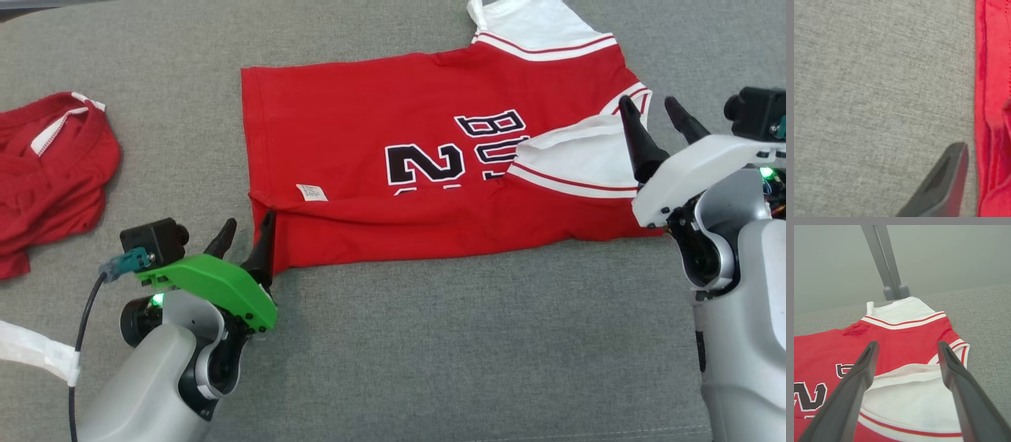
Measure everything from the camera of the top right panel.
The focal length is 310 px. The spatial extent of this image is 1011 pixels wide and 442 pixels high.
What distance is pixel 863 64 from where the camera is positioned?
5.91 inches

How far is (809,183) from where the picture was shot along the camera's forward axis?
0.12 m

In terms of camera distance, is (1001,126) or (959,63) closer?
(1001,126)

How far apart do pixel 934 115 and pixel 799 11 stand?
2.95 inches

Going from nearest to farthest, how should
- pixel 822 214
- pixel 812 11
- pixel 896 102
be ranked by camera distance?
pixel 822 214 → pixel 896 102 → pixel 812 11

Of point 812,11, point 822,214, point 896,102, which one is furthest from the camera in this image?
point 812,11

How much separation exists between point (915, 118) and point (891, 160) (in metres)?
0.02

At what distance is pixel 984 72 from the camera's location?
15.2 centimetres

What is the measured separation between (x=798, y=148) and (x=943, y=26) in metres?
0.09

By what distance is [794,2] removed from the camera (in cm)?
16.4

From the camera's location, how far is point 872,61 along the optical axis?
0.15 metres

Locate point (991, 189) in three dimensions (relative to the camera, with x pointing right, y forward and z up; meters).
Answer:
(0.035, 0.125, -0.034)

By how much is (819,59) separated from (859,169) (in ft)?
0.17

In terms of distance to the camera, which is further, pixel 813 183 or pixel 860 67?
pixel 860 67

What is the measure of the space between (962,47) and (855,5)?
2.06 inches

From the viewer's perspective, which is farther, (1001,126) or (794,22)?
(794,22)

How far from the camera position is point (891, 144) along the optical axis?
13.3cm

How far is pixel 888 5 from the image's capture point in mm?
168

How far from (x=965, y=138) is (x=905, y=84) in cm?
3.6

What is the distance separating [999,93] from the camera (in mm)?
143

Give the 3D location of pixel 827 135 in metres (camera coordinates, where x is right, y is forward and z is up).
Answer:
(-0.027, 0.134, -0.010)

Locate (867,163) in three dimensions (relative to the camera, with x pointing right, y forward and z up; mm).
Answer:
(-13, 129, -21)

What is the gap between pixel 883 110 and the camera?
0.14m
